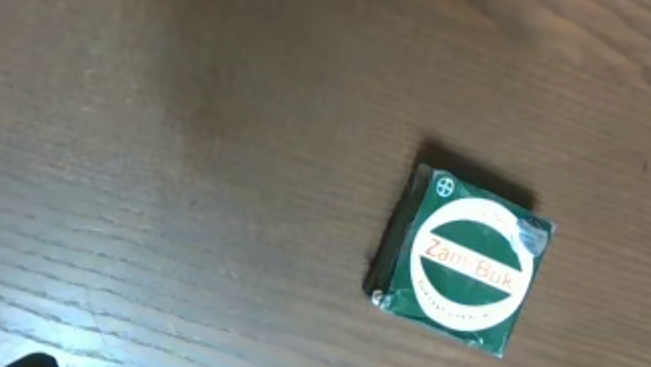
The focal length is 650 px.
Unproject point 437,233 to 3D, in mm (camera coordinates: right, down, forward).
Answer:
(46, 20, 264)

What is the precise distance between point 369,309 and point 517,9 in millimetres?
154

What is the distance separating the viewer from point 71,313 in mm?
258

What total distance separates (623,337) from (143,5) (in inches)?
10.65

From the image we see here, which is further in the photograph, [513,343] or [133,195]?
[513,343]

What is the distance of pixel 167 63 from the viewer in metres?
0.263

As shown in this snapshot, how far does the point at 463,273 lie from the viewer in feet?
0.876

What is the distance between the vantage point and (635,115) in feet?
1.025

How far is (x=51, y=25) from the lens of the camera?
253 millimetres

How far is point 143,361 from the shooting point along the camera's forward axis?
26.5 centimetres

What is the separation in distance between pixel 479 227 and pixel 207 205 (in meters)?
0.112

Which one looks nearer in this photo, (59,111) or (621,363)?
(59,111)

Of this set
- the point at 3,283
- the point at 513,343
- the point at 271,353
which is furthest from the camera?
the point at 513,343

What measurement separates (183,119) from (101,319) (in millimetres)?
84

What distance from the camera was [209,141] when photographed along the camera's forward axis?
268 millimetres

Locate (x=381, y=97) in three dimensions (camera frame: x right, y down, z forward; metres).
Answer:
(0.025, -0.038, 0.283)

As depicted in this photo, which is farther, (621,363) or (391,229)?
(621,363)

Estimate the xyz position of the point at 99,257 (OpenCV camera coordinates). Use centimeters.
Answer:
(-8.7, 2.9, 26.0)

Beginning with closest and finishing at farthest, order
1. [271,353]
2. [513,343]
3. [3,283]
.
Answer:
[3,283] < [271,353] < [513,343]

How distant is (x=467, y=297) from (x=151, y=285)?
0.128m

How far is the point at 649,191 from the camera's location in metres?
0.316

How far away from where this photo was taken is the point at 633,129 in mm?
312

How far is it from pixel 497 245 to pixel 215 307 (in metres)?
0.119
